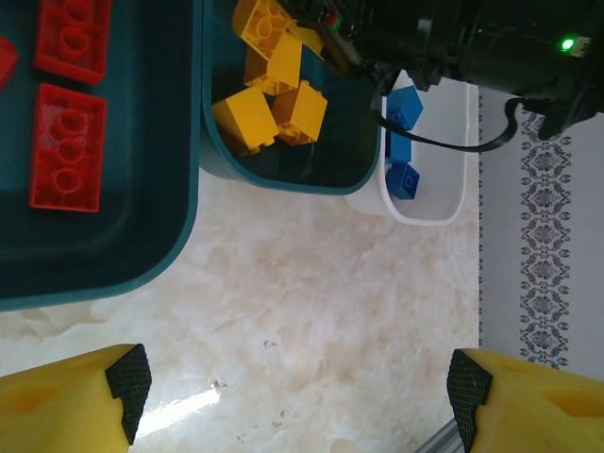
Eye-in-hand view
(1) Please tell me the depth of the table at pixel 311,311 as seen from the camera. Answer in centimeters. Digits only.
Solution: 35.8
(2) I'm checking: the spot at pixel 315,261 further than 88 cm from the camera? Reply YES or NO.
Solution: NO
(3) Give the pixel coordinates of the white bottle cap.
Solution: White bottle cap not found
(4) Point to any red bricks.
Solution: 66,146
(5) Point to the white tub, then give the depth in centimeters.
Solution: 425,209, 40.1 cm
